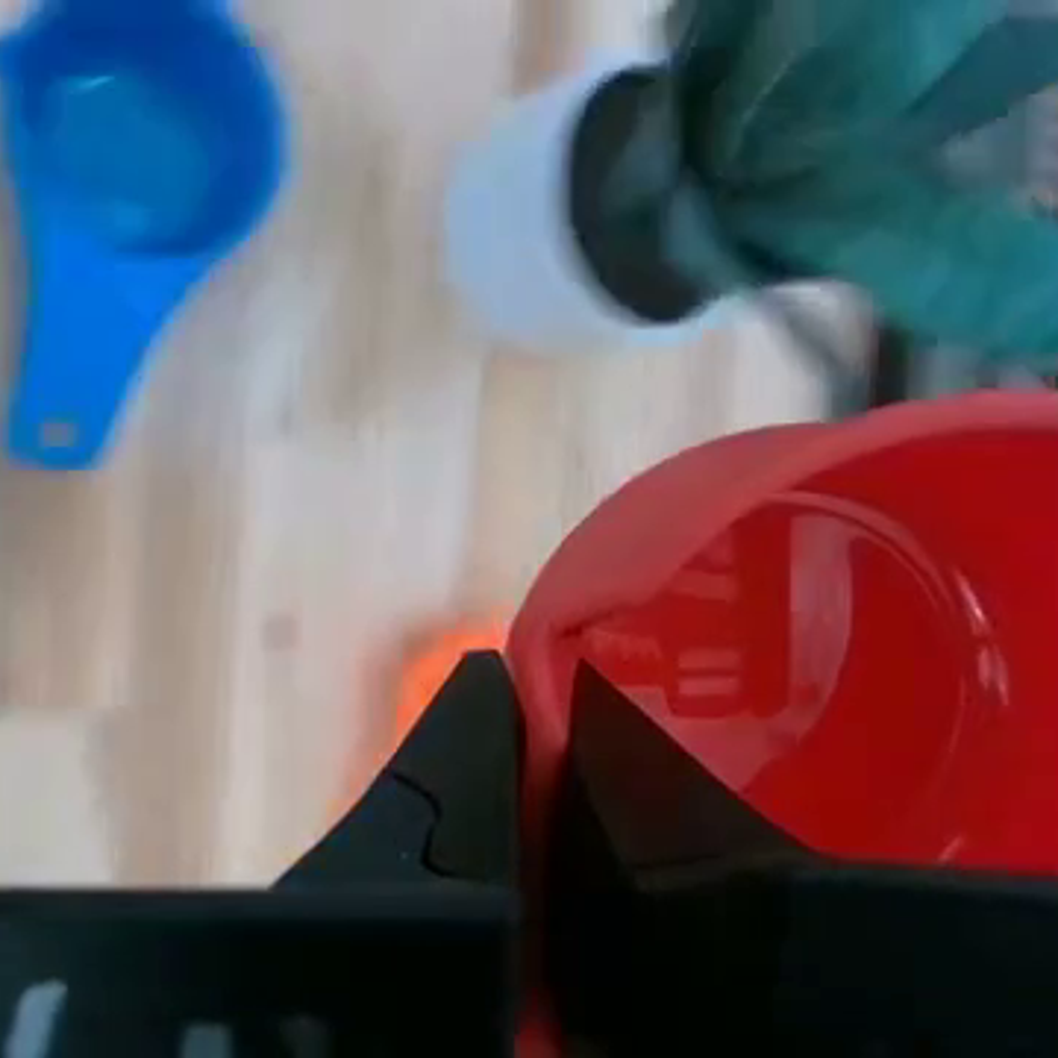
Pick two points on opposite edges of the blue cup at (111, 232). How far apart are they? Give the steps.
Real span ~ 6.8 cm
Opposite edges: (22, 236), (254, 227)
Span in the image = sqrt((254 - 22)**2 + (236 - 227)**2) = 232 px
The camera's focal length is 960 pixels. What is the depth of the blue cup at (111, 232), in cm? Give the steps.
Distance = focal length * real span / span in the image = 960 * 6.8 / 232 = 28.1 cm
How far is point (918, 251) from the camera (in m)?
0.261
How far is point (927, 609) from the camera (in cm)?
13.2
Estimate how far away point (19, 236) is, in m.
0.302
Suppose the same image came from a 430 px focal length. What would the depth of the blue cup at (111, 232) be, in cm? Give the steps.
Distance = focal length * real span / span in the image = 430 * 6.8 / 232 = 12.6 cm
